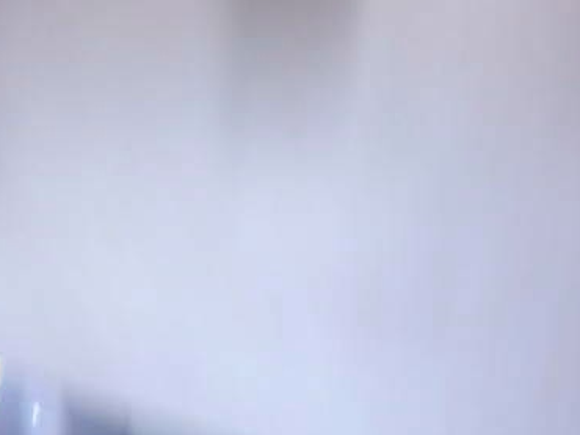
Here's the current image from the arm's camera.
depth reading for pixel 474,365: 16.3 centimeters
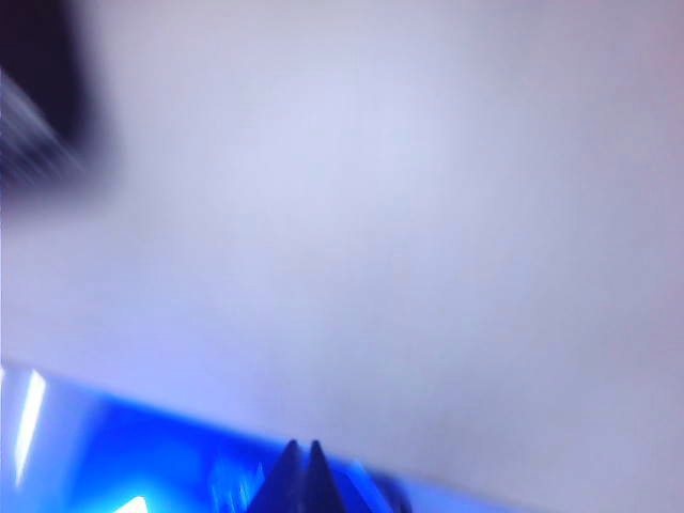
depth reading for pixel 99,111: 12.5 centimeters
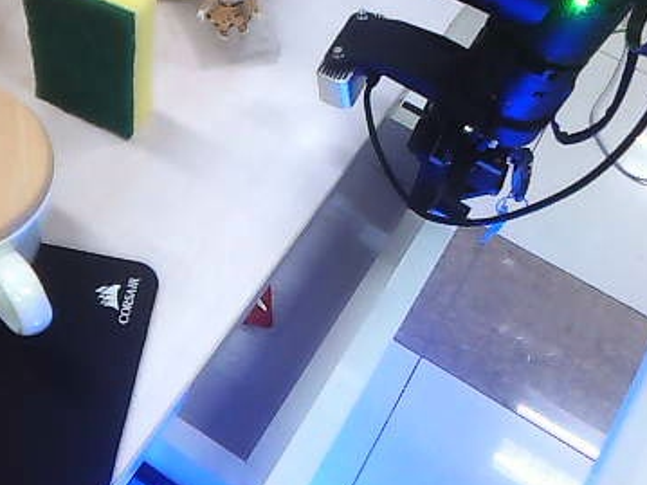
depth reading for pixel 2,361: 41.0 centimeters
